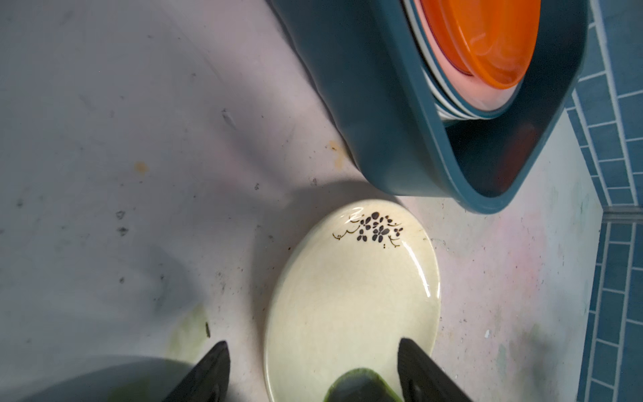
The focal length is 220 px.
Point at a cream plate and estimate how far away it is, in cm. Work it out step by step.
Location: (356, 296)
Edge pixels: (352, 203), (352, 369)
Size in pixels = 369 − 203 = 166 px
Real size ≈ 11.3 cm
Depth = focal length × real size ÷ size in pixels = 220 × 11.3 ÷ 166 = 15.0 cm
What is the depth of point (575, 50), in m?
0.187
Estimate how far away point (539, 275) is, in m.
0.361
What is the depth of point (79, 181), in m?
0.089
